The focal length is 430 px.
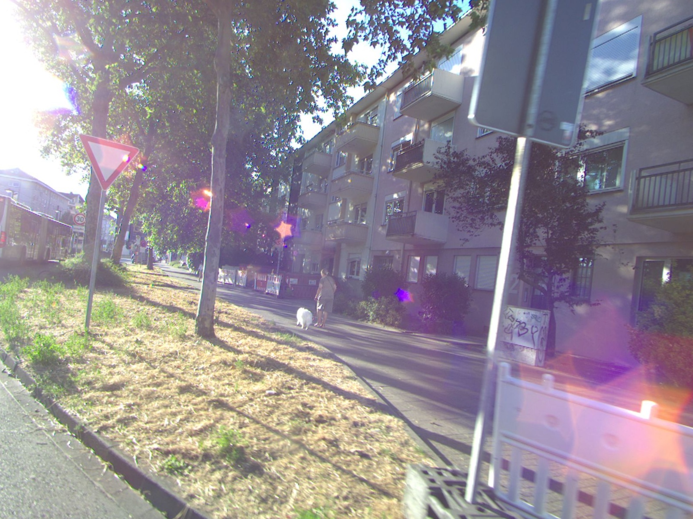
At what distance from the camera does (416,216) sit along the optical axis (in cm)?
1997

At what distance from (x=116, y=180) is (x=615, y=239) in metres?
11.3

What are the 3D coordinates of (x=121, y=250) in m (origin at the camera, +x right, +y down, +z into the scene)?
(-12.95, -0.52, 23.99)

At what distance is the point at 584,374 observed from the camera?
28.8ft

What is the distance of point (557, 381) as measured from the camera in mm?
7676

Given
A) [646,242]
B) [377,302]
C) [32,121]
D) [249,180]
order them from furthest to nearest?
[249,180]
[32,121]
[377,302]
[646,242]

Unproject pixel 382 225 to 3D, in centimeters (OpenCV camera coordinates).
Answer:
(189, -173, 2293)

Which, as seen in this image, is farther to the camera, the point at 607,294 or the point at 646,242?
the point at 607,294

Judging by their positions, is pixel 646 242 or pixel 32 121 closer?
pixel 646 242

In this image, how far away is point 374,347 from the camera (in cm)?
913

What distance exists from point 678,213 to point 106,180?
10.2 m

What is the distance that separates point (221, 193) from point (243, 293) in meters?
17.0

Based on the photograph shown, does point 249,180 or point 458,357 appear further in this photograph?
point 249,180

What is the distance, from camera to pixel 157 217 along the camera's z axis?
31.9 m

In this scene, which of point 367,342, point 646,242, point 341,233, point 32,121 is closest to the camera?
point 367,342

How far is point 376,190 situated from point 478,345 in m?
14.2

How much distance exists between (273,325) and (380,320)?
15.4ft

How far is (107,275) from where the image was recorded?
13.4 meters

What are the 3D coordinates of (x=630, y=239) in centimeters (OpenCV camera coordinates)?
(688, -45, 1078)

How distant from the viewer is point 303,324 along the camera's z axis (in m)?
10.6

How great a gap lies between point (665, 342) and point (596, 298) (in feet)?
13.4

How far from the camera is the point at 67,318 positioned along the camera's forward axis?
758 centimetres

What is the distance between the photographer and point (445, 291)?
14184 mm
